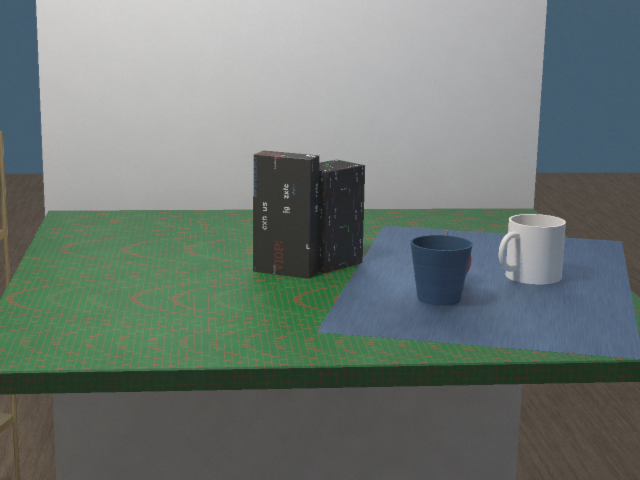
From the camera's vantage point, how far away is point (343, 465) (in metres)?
2.451

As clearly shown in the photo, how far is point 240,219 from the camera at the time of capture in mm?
2181

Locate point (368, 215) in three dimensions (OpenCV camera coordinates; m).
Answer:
(0.092, -0.046, 2.230)

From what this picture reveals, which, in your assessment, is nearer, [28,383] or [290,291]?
[28,383]

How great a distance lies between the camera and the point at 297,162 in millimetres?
1777

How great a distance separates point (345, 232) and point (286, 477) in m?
0.778

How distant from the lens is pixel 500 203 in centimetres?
234.0

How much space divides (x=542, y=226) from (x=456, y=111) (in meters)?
0.483

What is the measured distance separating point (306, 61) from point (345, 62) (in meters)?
0.074

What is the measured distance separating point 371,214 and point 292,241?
453mm

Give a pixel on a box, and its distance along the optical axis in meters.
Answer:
[340,215], 1.846 meters

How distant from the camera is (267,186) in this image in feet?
5.919

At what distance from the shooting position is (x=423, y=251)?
1674mm

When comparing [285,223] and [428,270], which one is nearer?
[428,270]

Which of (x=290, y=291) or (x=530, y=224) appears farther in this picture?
(x=530, y=224)

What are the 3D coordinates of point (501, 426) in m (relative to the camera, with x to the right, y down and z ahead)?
(0.379, 0.389, 2.463)

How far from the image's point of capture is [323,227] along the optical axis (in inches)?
72.00

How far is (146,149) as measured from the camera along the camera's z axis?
7.364ft
